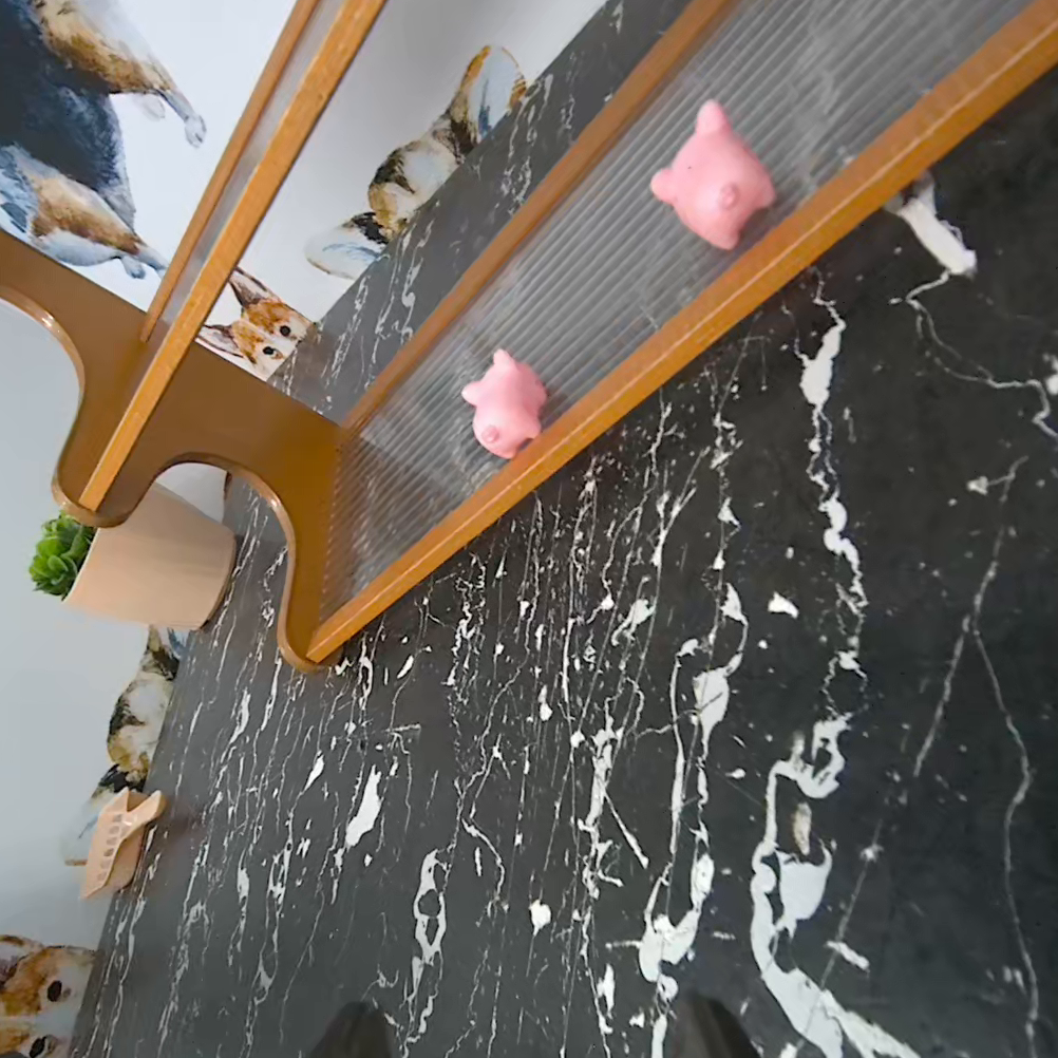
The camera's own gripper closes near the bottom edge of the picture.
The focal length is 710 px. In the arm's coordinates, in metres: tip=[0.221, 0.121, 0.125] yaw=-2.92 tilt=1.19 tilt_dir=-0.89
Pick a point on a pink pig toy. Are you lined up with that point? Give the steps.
Pink pig toy: pixel (713, 184)
Where the gripper would land, going straight down: (913, 1050)
Error right in the image ≈ 0.015 m, after correcting for the viewing angle (in raw pixels, the point is left of the landing spot)
Error up in the image ≈ 0.243 m
Image right, in the arm's axes = (cos(yaw), sin(yaw)) = (cos(-2.92), sin(-2.92)) = (-0.976, -0.220)
Image up, in the arm's axes = (-sin(yaw), cos(yaw)) = (0.220, -0.976)
Move = error right · image right + error up · image up = 0.015 · (-0.976, -0.220) + 0.243 · (0.220, -0.976) = (0.039, -0.240) m
Target = tip + move = (0.221, 0.121) + (0.039, -0.240) = (0.260, -0.119) m
Distance to move = √(0.039² + (-0.240)²) = 0.243 m
Lined up (within 0.02 m)? 0.243 ≥ 0.02, so no
